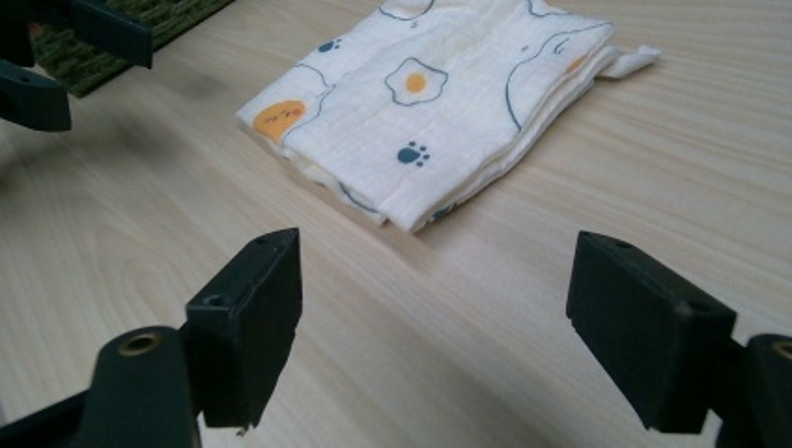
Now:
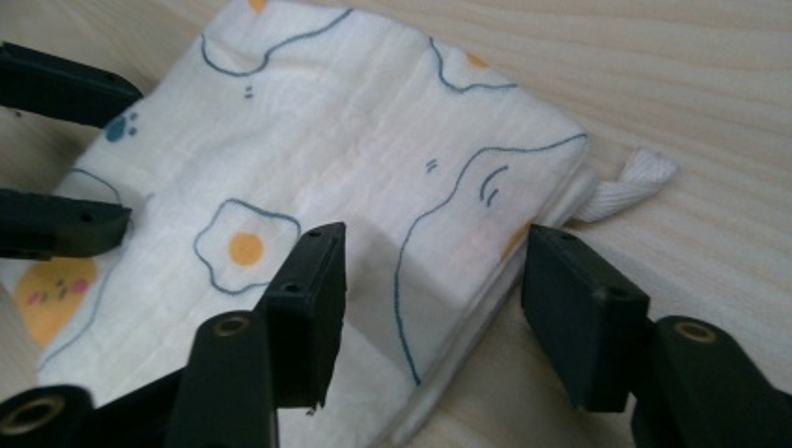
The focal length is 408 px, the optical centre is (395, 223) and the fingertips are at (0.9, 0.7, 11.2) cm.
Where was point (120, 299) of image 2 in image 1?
[335, 106]
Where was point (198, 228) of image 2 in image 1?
[389, 72]
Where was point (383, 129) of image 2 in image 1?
[497, 36]
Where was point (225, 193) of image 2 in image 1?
[407, 54]
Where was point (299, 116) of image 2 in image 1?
[452, 23]
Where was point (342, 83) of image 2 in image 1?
[476, 12]
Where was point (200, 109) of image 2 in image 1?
[382, 34]
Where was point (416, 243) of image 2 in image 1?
[518, 71]
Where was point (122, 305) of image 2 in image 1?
[336, 107]
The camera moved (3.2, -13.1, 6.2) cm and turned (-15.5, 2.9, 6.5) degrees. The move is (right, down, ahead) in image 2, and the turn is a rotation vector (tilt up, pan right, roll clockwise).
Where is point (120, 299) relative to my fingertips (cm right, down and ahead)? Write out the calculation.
In image 1: (335, 106)
Lens distortion: small
Without the rotation = (335, 106) rotated by (15.5, -2.9, -6.5) degrees = (283, -18)
Disparity in y = -18 − 299 = -317 px
Pixels from centre = -18 − 223 = -241 px
Depth = (focal length × move down − pixels from centre × move ahead) / disparity = (408 × (-13.1) − (-241) × 6.2) / (-317) = (-5344.8 − (-1494.2)) / (-317) = -3850.6 / (-317) = 12.1 cm
Right of the camera ≈ -8.3 cm
Down from the camera ≈ 2.3 cm
Offset = (right, down, depth) − fingertips = (-8.3, 2.3, 12.1) − (0.9, 0.7, 11.2) = (-9.2, 1.6, 0.9) cm
Between the fingers? no
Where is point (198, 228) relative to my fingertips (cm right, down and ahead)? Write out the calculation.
In image 1: (389, 72)
Lens distortion: small
Without the rotation = (389, 72) rotated by (15.5, -2.9, -6.5) degrees = (339, -69)
Disparity in y = -69 − 228 = -297 px
Pixels from centre = -69 − 223 = -292 px
Depth = (focal length × move down − pixels from centre × move ahead) / disparity = (408 × (-13.1) − (-292) × 6.2) / (-297) = (-5344.8 − (-1810.4)) / (-297) = -3534.4 / (-297) = 11.9 cm
Right of the camera = (x − centre x) × depth / focal length = (198 − 395) × 11.9 / 408 = -5.7 cm
Down from the camera = (y − centre y) × depth / focal length = (228 − 223) × 11.9 / 408 = 0.1 cm
Offset = (right, down, depth) − fingertips = (-5.7, 0.1, 11.9) − (0.9, 0.7, 11.2) = (-6.6, -0.6, 0.7) cm
Between the fingers? no
